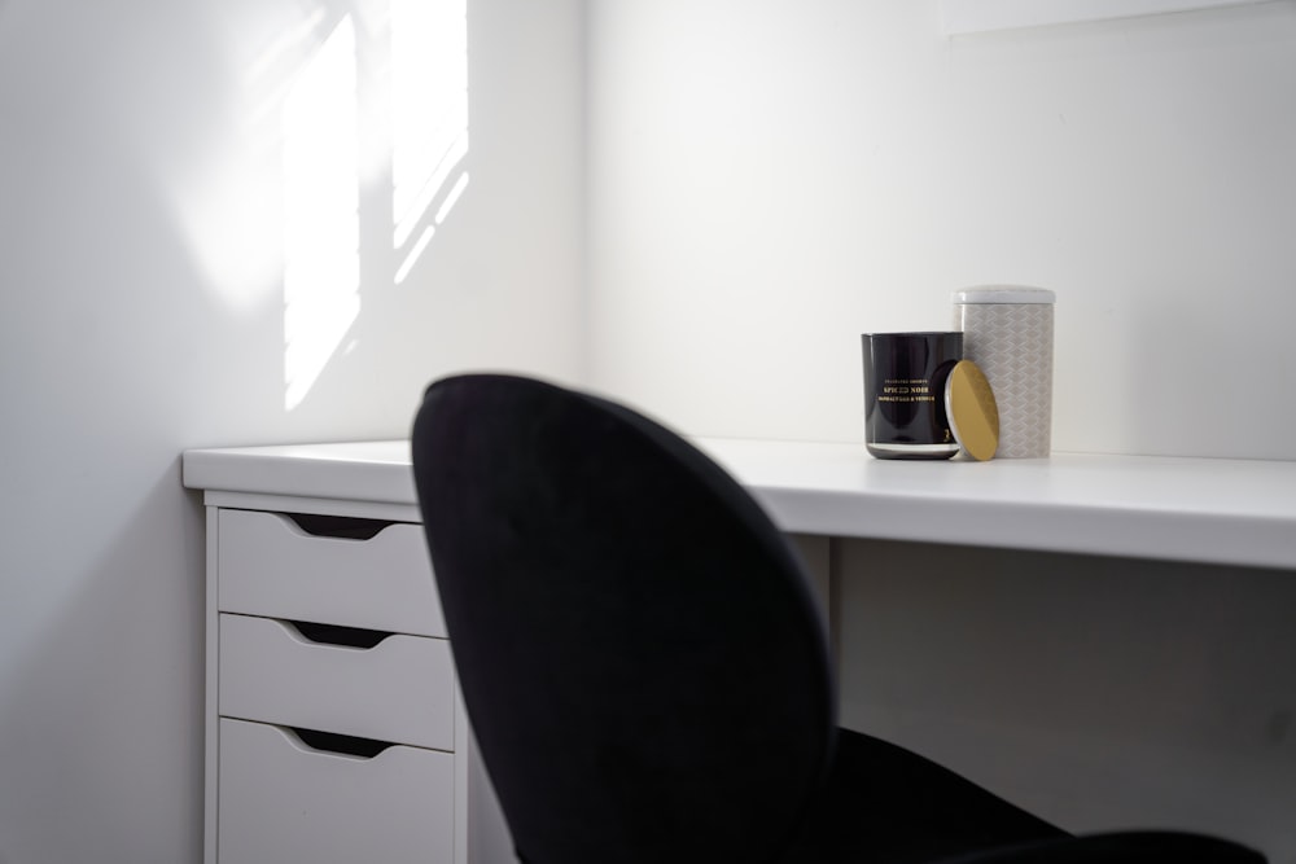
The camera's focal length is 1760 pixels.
Tell me the distance from the camera to pixel (704, 488).
around 3.2 ft
Tell me the distance from the viewpoint to the white patterned tin.
around 5.1 ft
depth of the black candle jar
around 5.0 ft
